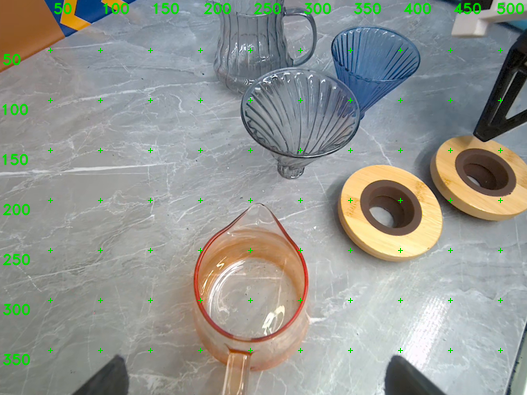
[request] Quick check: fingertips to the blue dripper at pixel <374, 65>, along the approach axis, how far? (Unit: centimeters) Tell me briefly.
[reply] About 31.3 cm along the axis.
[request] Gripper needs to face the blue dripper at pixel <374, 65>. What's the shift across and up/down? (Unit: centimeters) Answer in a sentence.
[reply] Move 15.0 cm to the right and 9.9 cm up.
